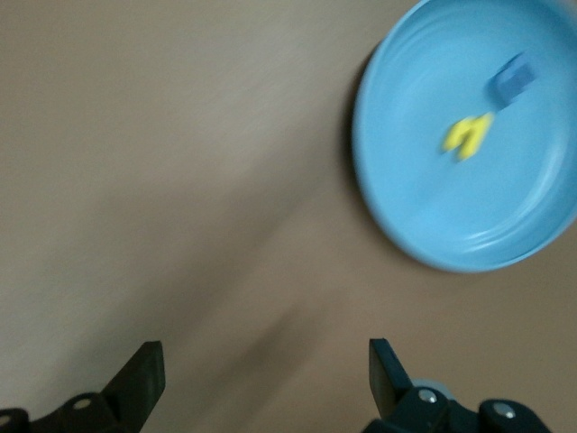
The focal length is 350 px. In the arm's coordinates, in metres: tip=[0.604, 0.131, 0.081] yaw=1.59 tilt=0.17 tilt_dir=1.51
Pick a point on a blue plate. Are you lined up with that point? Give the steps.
Blue plate: pixel (481, 212)
Spot straight below the gripper: (253, 287)
Gap right in the image ≈ 0.176 m
Gap up in the image ≈ 0.049 m
Image right, in the arm's axes = (cos(yaw), sin(yaw)) = (cos(1.59), sin(1.59)) = (-0.019, 1.000)
Image up, in the arm's axes = (-sin(yaw), cos(yaw)) = (-1.000, -0.019)
Move = gap right * image right + gap up * image up = 0.176 * (-0.019, 1.000) + 0.049 * (-1.000, -0.019) = (-0.052, 0.175) m
New position = tip + move = (0.604, 0.131) + (-0.052, 0.175) = (0.552, 0.306) m
Length of the move = sqrt((-0.052)^2 + 0.175^2) = 0.183 m
Lined up (within 0.02 m)? 0.183 >= 0.02, so no
